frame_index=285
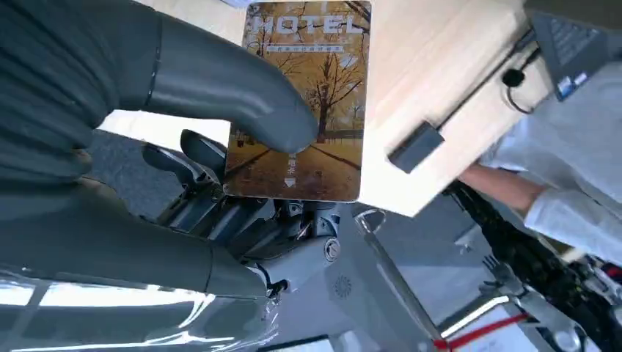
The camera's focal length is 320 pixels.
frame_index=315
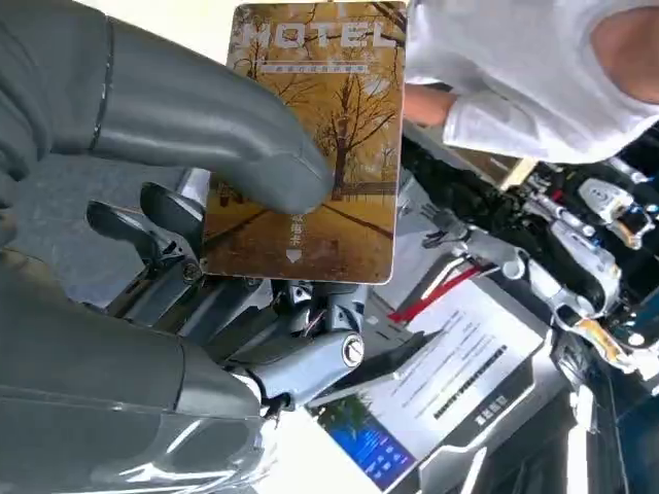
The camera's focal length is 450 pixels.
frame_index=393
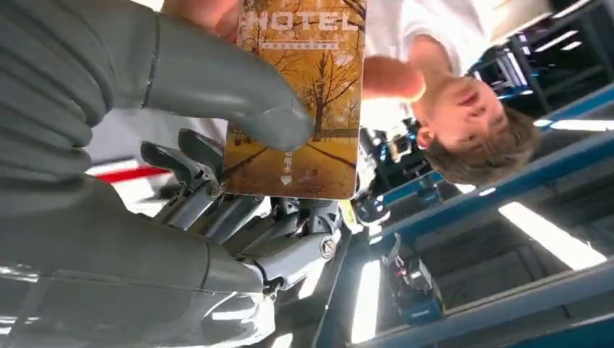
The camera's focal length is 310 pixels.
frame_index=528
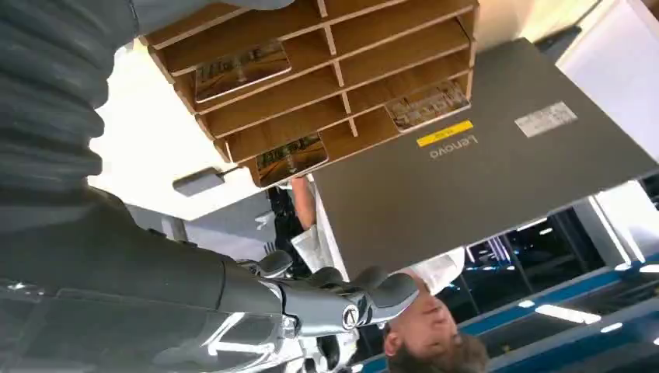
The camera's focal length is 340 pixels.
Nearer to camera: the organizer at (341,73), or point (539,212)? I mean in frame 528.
the organizer at (341,73)
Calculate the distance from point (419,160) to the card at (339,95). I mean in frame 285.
34.1cm
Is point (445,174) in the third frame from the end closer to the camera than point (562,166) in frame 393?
yes
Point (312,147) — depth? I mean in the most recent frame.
25.3cm
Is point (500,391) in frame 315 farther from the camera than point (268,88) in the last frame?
yes
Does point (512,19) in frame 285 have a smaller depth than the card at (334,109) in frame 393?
no
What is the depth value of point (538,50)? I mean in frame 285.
38.0cm
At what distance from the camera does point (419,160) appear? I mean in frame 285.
43.3cm
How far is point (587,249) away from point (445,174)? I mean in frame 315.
67.8cm
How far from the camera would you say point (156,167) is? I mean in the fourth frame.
46.7cm
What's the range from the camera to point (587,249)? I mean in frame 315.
185.6cm
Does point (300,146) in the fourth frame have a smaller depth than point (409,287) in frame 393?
yes
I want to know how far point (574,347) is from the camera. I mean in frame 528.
333.0cm
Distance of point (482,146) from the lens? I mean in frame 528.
40.8cm
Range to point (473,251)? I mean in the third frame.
318.5cm
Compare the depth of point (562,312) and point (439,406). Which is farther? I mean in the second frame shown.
point (439,406)
